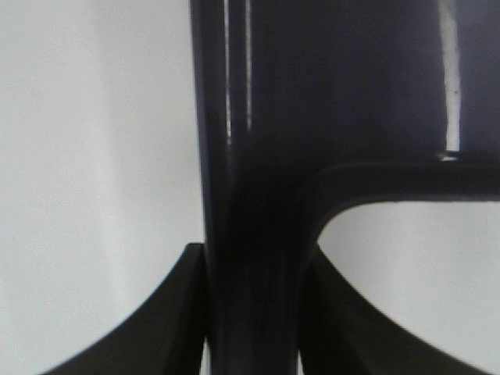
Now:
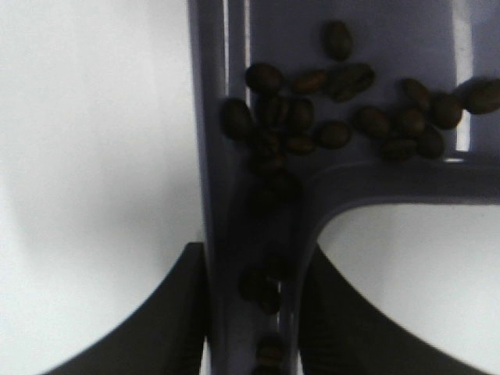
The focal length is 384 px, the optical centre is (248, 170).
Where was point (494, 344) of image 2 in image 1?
[420, 254]
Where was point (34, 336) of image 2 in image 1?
[111, 246]
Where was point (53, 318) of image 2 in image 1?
[126, 232]
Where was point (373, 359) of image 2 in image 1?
on the gripper
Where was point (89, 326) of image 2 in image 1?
[149, 238]
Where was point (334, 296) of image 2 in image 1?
on the gripper
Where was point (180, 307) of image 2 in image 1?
on the gripper
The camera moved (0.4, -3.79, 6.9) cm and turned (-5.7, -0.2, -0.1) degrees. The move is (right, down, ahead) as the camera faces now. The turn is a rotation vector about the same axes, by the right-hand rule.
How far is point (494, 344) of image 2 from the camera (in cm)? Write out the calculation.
Same point in image 1: (420, 254)
Lens distortion: small
Without the rotation = (420, 254) rotated by (5.7, 0.2, 0.1) degrees = (419, 215)
Disparity in y = 215 - 344 = -129 px
Pixels from centre = 215 - 170 = 45 px
Depth = (focal length * move down - pixels from centre * move ahead) / disparity = (384 * (-3.79) - 45 * 6.9) / (-129) = (-1455.36 - 310.5) / (-129) = -1765.86 / (-129) = 13.7 cm
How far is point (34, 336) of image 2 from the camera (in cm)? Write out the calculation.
Same point in image 1: (111, 246)
Lens distortion: small
Without the rotation = (111, 246) rotated by (5.7, 0.2, 0.1) degrees = (114, 207)
Disparity in y = 207 - 336 = -129 px
Pixels from centre = 207 - 170 = 37 px
Depth = (focal length * move down - pixels from centre * move ahead) / disparity = (384 * (-3.79) - 37 * 6.9) / (-129) = (-1455.36 - 255.3) / (-129) = -1710.66 / (-129) = 13.3 cm
